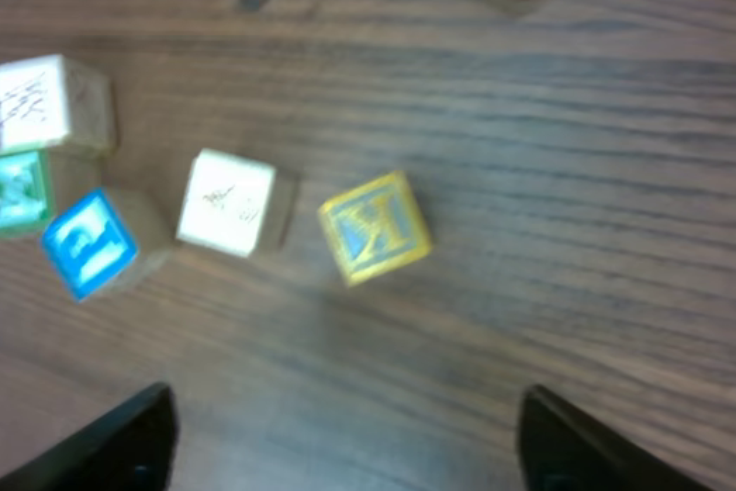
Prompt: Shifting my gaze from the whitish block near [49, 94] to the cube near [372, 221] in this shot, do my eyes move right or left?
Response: right

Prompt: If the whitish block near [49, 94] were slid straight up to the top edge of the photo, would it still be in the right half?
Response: no

